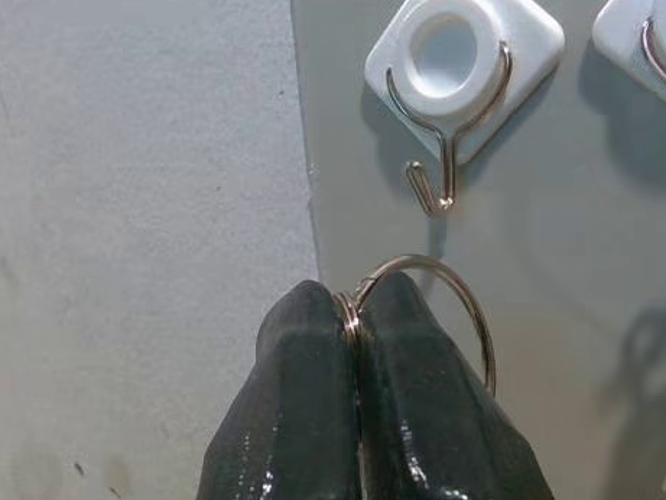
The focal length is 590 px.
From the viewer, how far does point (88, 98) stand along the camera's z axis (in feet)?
0.849

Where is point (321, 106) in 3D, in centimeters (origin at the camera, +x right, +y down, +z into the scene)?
(-0.4, -4.2, 17.7)

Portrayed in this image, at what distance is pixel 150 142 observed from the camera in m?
0.235

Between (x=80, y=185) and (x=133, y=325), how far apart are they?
72 mm

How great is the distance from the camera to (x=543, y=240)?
0.139 meters

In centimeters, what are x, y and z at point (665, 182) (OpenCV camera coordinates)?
(6.7, -1.3, 12.1)

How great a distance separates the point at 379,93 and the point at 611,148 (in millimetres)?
60

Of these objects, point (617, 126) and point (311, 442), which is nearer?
point (311, 442)

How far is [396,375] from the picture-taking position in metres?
0.071

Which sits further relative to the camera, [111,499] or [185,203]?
[111,499]

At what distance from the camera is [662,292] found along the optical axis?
12.4 centimetres

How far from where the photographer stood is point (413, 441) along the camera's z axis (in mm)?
62

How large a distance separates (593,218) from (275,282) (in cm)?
10.7

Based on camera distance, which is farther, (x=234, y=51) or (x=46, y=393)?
(x=46, y=393)

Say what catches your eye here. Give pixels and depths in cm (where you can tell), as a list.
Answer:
- empty hook (452, 151): 14.8 cm
- key ring (452, 294)

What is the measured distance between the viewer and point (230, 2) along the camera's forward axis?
0.640ft

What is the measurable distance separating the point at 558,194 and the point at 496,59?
1.30 inches

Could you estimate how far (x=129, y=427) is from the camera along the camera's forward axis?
11.20 inches
